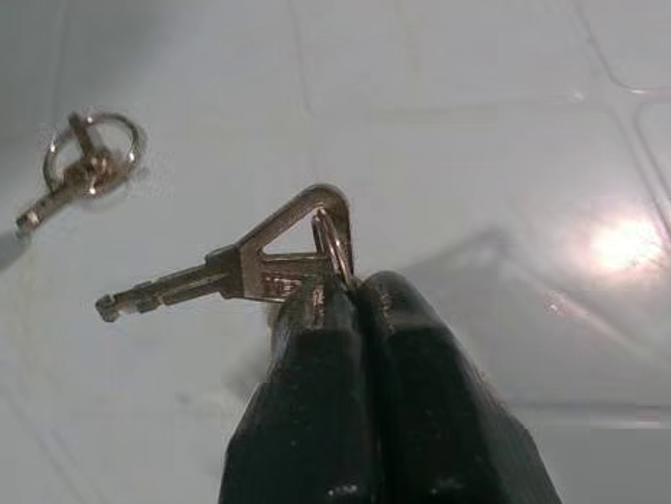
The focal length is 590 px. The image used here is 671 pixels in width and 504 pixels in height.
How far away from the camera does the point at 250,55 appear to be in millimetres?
240

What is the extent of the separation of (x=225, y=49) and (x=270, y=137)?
55 millimetres

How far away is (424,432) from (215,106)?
7.59 inches

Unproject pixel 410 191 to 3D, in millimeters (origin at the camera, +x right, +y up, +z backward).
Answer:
(25, 20, -197)

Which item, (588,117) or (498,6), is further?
(498,6)

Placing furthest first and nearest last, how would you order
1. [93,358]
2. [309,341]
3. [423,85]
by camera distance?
[423,85] → [93,358] → [309,341]

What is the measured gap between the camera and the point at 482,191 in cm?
19.3

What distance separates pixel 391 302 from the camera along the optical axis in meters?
0.086

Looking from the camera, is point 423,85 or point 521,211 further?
point 423,85

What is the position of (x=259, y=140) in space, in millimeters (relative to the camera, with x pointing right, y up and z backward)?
(-29, 41, -217)

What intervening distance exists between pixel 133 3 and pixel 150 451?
0.676 feet

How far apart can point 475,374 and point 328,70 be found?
182 millimetres

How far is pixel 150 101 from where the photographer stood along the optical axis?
0.236 meters

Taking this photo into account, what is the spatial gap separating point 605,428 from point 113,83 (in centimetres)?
22.2

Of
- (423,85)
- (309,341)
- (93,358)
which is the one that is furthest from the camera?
(423,85)

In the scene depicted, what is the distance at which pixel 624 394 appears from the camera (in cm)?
15.6

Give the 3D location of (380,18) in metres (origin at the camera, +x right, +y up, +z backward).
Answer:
(0.018, 0.095, -0.240)

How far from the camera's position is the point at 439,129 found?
0.209 metres

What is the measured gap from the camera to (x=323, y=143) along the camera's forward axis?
21.3cm

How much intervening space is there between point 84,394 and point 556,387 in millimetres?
139

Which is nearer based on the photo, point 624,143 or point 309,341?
point 309,341

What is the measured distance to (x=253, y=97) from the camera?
0.229 m

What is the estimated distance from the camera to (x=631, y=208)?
0.600 ft
